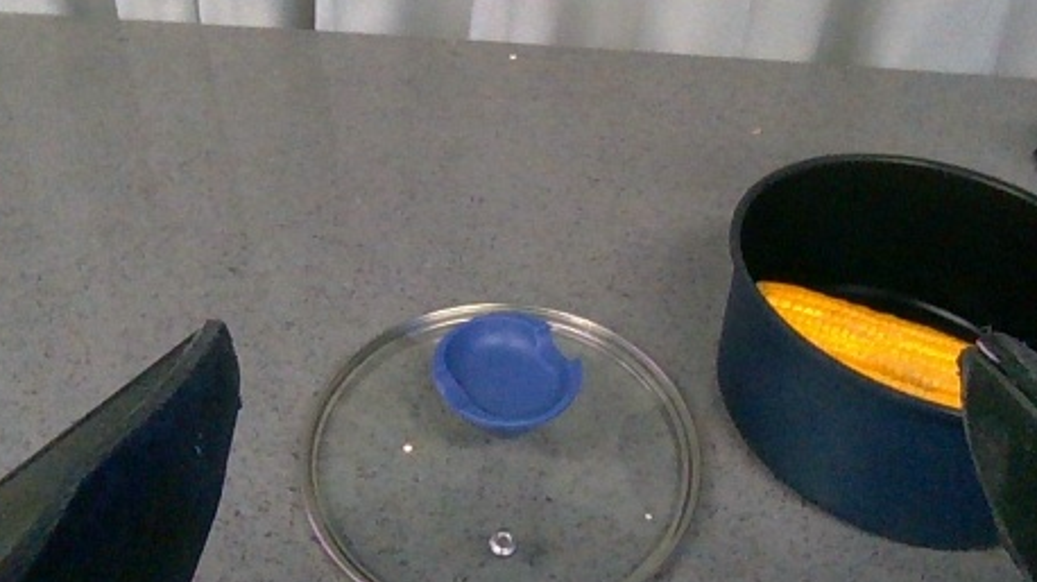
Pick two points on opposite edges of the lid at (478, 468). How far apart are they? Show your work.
Physical size ≈ 16.5 cm
Endpoints: (306, 468), (698, 468)
Size in pixels = 698 - 306 = 392 px
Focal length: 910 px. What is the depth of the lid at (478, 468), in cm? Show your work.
Depth = focal length * physical size / size in pixels = 910 * 16.5 / 392 = 38.3 cm
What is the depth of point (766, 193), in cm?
41.5
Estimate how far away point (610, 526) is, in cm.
35.9
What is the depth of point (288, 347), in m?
0.442
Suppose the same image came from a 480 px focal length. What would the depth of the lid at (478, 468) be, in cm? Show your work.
Depth = focal length * physical size / size in pixels = 480 * 16.5 / 392 = 20.2 cm
